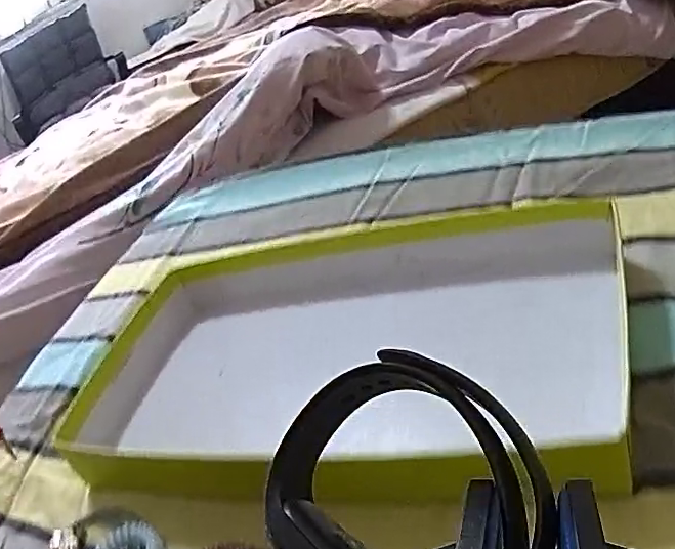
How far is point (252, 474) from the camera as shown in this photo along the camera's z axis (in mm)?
244

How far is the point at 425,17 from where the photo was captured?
1.09 m

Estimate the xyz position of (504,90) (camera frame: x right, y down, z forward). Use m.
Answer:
(0.277, -0.327, 1.049)

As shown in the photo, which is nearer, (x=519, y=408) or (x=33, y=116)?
(x=519, y=408)

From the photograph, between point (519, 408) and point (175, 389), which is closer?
point (519, 408)

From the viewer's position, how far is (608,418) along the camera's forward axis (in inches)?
8.70

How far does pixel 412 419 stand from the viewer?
264mm

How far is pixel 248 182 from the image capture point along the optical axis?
57.2 cm

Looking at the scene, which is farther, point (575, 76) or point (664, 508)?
point (575, 76)

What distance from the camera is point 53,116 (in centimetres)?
249.6

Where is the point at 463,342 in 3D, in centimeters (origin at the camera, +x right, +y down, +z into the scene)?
(5.9, 3.2, 29.1)

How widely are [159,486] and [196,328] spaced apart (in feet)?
0.44

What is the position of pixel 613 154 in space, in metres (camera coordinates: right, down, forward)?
(0.178, -0.084, 0.385)

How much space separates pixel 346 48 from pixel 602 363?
0.81 meters

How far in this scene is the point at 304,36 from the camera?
0.95 m

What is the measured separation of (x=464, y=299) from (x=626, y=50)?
3.335ft

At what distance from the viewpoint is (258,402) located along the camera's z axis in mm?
313

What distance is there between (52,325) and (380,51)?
26.14 inches

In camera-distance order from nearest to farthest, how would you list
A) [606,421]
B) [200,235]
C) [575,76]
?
[606,421]
[200,235]
[575,76]

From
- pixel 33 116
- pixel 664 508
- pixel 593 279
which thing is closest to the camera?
pixel 664 508

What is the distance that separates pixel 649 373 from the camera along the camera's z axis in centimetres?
23.0

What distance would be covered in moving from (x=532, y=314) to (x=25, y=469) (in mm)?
317

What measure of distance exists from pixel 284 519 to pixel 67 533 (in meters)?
0.22
